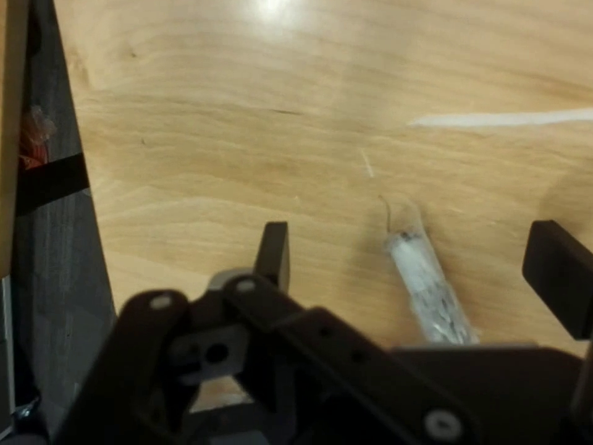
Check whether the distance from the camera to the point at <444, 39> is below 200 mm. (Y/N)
Y
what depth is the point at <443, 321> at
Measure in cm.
About 17.3 cm.
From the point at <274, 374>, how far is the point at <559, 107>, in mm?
Looks like 116 mm.
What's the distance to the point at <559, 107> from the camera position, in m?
Approximately 0.135 m.
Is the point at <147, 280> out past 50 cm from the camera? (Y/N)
N
